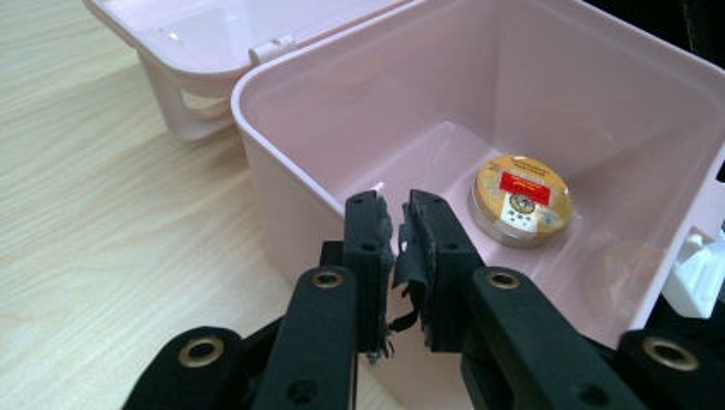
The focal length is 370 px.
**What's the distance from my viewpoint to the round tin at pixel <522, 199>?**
10 in.

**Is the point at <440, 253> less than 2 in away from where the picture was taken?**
No.

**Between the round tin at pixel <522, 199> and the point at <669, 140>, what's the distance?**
4 in.

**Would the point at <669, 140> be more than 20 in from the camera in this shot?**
No.

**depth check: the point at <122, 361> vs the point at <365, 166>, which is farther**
The point at <365, 166>.

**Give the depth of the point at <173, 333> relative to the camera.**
8 in.

